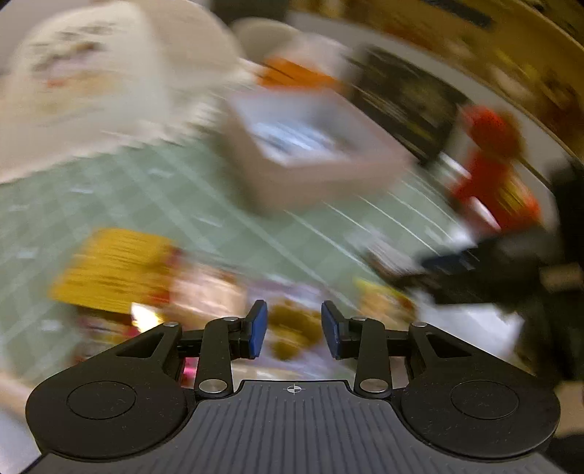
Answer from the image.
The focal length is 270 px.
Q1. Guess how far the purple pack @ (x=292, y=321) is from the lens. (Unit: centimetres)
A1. 21.1 cm.

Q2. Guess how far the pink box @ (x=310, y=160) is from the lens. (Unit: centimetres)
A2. 25.3 cm.

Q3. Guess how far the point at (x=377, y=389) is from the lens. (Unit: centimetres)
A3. 5.9 cm.

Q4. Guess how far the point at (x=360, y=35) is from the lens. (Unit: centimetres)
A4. 101.0 cm.

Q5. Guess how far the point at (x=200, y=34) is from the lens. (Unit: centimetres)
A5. 52.0 cm.

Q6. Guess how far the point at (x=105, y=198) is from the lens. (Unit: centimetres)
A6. 26.5 cm.

